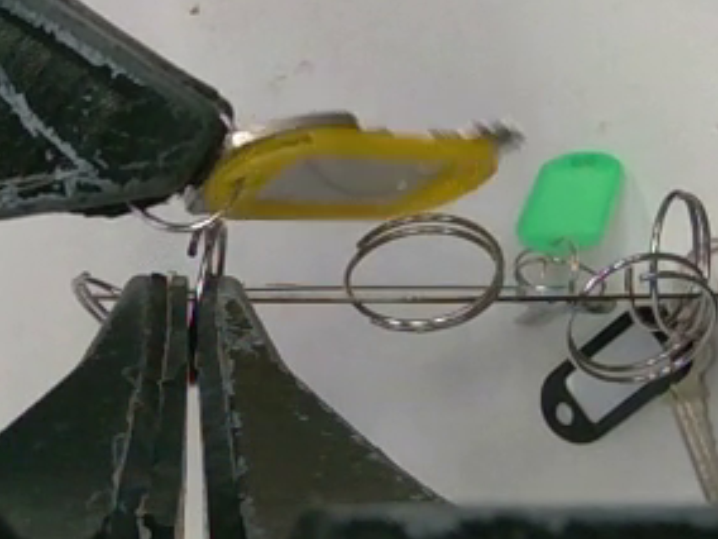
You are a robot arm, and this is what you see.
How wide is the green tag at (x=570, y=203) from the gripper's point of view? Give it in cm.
2.4 cm
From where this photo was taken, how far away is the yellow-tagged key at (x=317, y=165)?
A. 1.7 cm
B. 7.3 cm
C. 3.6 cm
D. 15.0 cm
D.
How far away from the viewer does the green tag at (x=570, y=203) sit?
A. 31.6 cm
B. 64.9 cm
A.
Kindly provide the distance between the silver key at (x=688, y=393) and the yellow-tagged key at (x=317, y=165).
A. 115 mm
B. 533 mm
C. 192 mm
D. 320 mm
C.
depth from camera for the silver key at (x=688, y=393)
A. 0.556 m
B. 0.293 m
B.
